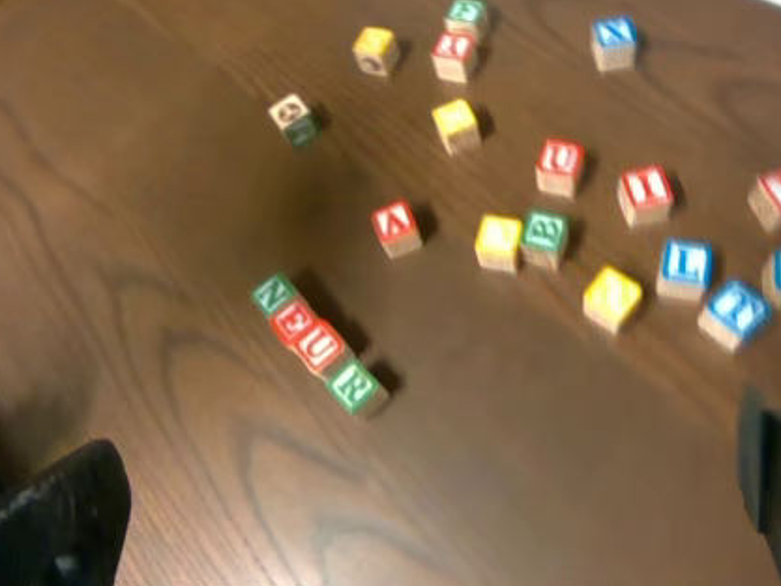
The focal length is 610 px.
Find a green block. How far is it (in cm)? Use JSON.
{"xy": [274, 293], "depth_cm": 47.3}
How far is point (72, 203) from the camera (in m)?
0.605
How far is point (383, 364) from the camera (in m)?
0.461
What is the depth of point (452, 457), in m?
0.421
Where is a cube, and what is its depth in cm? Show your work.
Location: (736, 313)
Edge pixels: (712, 337), (756, 293)
Apparent size = sqrt((756 - 712)**2 + (337 - 293)**2) = 62 px
Actual size ~ 3.9 cm
Distance = focal length * actual size / apparent size = 610 * 3.9 / 62 = 38.4 cm
